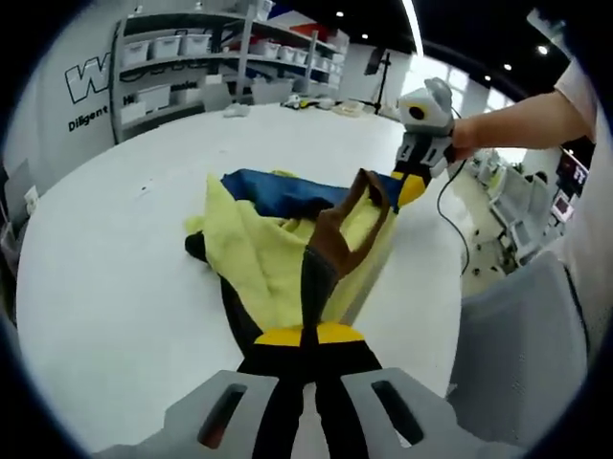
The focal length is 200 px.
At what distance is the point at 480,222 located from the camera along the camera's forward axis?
84.42 inches

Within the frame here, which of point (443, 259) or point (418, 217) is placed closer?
point (443, 259)

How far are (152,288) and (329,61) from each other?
464.7cm

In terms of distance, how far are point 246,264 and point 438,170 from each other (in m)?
0.26

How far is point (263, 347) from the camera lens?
3.04 inches

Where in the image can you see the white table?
[115,287]

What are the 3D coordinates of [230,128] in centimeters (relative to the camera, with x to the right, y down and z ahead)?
(-29.5, -37.0, 64.4)

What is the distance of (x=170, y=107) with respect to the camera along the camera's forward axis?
54.25 inches

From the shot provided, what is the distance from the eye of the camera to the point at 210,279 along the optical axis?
20.7cm

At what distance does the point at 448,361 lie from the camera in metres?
0.16

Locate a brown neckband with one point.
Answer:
(335,234)

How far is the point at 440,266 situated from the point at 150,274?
1.362ft

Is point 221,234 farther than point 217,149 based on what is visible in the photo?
No

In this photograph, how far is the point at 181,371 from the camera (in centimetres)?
12.4

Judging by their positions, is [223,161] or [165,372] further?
[223,161]

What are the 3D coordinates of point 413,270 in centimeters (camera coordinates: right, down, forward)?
(14.9, 6.0, 26.3)

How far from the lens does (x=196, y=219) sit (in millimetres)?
255

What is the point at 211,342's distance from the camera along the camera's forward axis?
0.15 m

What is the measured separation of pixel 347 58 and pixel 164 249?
596.9 cm
